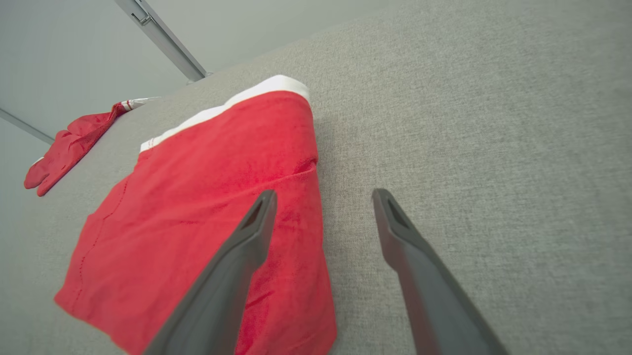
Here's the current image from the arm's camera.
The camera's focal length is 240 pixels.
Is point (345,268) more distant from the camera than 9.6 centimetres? Yep
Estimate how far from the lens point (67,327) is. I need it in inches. Approx. 8.2 inches
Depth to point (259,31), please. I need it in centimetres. Approx. 60.0 centimetres
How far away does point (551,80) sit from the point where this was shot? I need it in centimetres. Approx. 14.5 centimetres
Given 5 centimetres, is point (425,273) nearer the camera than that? Nope
